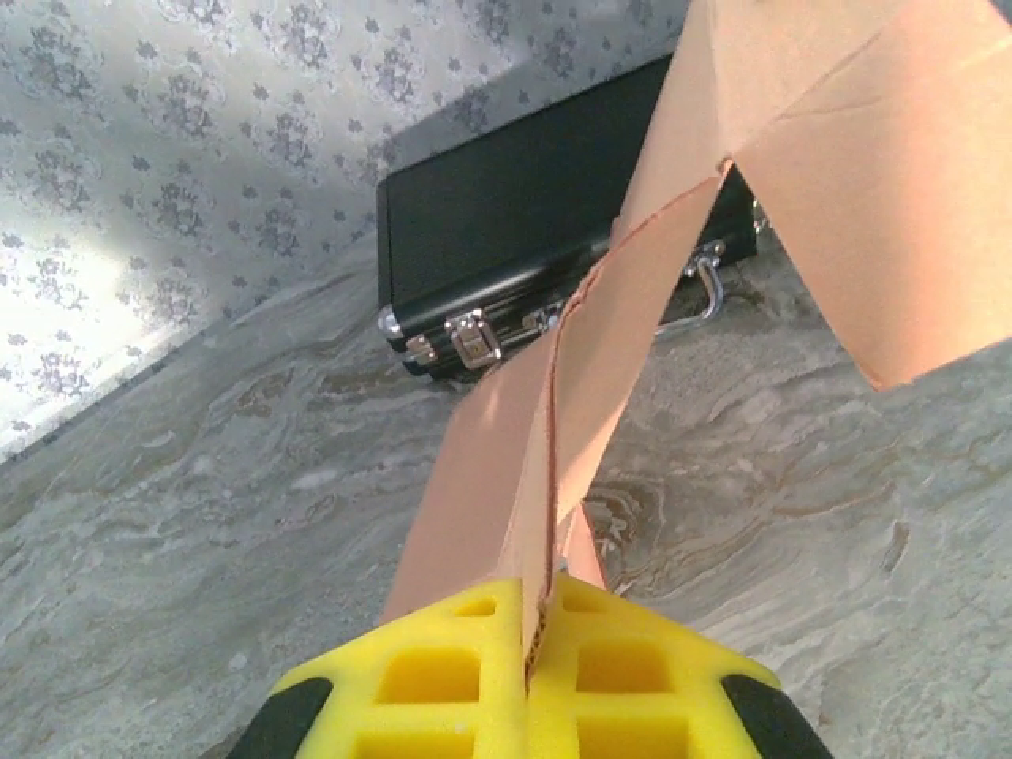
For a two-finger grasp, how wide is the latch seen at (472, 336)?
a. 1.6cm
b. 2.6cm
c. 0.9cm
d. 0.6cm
b
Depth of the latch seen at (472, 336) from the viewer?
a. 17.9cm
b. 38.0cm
b
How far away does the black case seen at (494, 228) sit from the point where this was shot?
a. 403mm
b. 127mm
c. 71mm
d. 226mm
a
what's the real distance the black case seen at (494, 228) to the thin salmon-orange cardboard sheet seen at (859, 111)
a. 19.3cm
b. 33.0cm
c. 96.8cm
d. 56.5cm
b
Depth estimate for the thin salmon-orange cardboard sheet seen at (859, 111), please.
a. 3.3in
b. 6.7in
a
